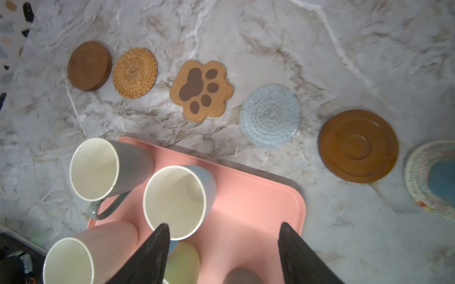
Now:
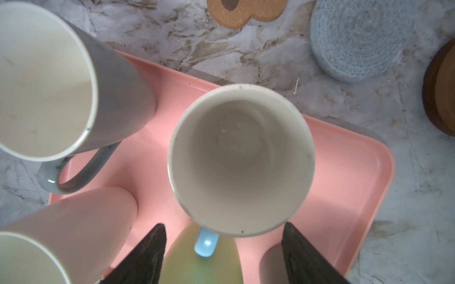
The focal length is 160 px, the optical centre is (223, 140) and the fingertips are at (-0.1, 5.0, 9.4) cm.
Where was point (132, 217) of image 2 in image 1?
[133, 242]
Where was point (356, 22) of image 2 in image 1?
[265, 115]
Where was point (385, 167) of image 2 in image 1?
[301, 205]
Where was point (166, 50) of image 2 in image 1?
[161, 135]
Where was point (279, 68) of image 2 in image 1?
[225, 142]
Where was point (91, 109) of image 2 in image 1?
[116, 176]
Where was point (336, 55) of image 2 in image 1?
[256, 133]
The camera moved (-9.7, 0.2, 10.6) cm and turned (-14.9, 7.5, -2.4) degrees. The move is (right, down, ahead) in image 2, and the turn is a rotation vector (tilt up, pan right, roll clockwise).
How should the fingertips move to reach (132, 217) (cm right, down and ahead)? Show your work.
Match in image 1: (133, 242)
Lens distortion: small, but non-square pixels can throw off triangulation
Estimated depth ~ 19.1 cm
Right of the camera ~ -10.9 cm
Down from the camera ~ 8.6 cm
From the fingertips = (right, down, depth) - fingertips = (-10.9, 8.6, 19.1) - (-0.1, 5.0, 9.4) = (-10.8, 3.6, 9.7) cm
Between the fingers? no
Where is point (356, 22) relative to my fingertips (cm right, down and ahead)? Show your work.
Match in image 1: (265, 115)
Lens distortion: small
With the camera's turn undone = (265, 115) rotated by (14.9, -7.5, 2.4) degrees = (247, 72)
Parallax in x = 247 - 356 = -109 px
Pixels from centre = 247 - 223 = 24 px
Depth = (focal length * move right - pixels from centre * move ahead) / parallax = (160 * (-9.7) - 24 * 10.6) / (-109) = (-1552 - 254.4) / (-109) = -1806.4 / (-109) = 16.6 cm
Right of the camera ~ 13.8 cm
Down from the camera ~ -11.5 cm
From the fingertips = (right, down, depth) - fingertips = (13.8, -11.5, 16.6) - (-0.1, 5.0, 9.4) = (13.9, -16.5, 7.2) cm
Between the fingers? no
